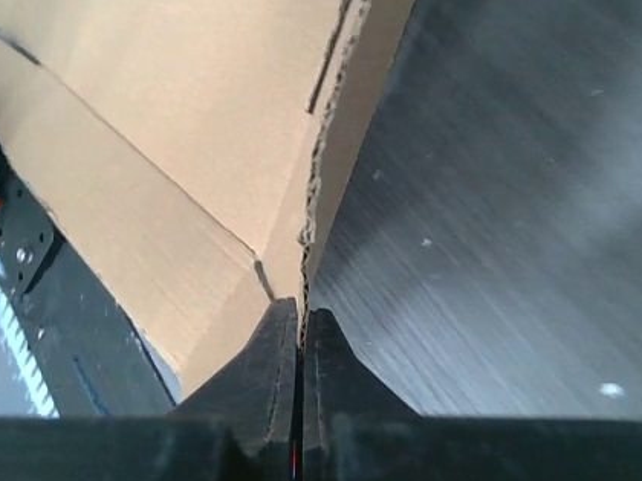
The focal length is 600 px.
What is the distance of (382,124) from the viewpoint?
238 millimetres

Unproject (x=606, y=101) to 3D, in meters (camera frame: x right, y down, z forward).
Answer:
(0.090, -0.044, 0.189)

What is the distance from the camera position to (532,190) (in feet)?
0.670

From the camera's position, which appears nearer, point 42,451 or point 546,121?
point 42,451

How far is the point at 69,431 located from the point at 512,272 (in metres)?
0.194

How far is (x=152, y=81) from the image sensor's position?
297mm

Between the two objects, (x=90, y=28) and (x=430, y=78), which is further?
(x=90, y=28)

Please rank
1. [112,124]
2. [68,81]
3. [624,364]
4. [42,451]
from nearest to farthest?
[42,451] < [624,364] < [112,124] < [68,81]

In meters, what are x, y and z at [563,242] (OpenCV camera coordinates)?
(0.080, 0.000, 0.199)

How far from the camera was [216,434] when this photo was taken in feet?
0.129

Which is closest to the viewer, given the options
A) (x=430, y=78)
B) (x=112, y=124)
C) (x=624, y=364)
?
(x=624, y=364)

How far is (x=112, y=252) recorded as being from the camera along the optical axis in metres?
0.296

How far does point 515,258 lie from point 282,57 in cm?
12.2

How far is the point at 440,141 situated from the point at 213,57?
11.4 centimetres

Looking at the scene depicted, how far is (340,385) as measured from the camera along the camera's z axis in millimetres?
92

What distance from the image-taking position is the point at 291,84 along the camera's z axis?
0.241 meters

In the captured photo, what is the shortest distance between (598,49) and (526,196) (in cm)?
5.1

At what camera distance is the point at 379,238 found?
241 millimetres

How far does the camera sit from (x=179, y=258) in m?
0.267

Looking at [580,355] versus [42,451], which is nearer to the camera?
[42,451]

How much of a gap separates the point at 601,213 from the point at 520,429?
0.177 m

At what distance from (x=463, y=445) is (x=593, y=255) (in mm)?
179

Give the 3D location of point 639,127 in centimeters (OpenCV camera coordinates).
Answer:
(9.8, -3.5, 18.4)
